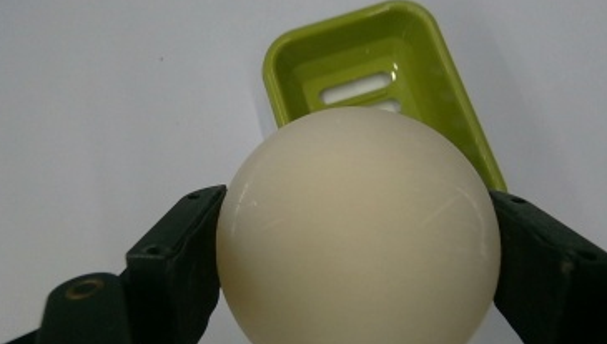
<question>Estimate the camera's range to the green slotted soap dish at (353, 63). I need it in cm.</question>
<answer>21.1cm.</answer>
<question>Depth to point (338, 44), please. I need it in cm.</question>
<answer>19.8cm.</answer>
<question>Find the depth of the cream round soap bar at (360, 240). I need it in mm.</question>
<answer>74mm.</answer>
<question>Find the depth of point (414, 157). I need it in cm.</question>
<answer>7.6cm.</answer>
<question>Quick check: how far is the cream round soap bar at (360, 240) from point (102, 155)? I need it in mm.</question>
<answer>204mm.</answer>
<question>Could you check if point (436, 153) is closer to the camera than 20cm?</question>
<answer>Yes.</answer>
